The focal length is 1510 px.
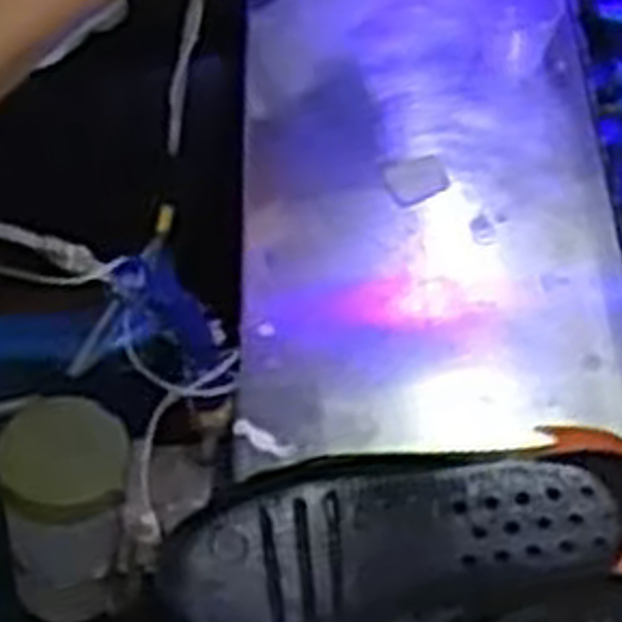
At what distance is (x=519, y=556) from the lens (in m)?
0.81

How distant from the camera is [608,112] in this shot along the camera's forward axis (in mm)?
1129

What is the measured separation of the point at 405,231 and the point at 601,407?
188 mm

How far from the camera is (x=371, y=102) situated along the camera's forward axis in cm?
107.0

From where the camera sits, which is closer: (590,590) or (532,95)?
(590,590)

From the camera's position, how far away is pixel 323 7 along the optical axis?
1.20 meters

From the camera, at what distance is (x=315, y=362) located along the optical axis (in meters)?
0.94

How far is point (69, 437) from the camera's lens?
0.91 metres

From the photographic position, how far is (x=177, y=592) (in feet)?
2.57

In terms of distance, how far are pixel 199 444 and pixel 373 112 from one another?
27.1 cm

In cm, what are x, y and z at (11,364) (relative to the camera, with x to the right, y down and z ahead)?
(-24.2, 4.2, 125.0)

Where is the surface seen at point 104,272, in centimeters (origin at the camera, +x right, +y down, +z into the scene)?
(-10.8, -2.1, 80.0)

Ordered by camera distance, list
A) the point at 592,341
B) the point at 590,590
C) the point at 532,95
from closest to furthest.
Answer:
the point at 590,590 < the point at 592,341 < the point at 532,95

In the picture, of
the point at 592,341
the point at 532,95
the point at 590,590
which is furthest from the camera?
the point at 532,95

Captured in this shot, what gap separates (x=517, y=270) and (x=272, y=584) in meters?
0.27

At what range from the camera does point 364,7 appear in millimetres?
1188

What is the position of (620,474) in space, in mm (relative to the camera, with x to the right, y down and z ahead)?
(168, 88, 824)

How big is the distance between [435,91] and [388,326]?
0.675 feet

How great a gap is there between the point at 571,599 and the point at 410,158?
0.41 metres

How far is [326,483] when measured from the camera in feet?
2.73

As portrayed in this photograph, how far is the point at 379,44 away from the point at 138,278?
380 mm

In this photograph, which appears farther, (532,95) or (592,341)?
(532,95)
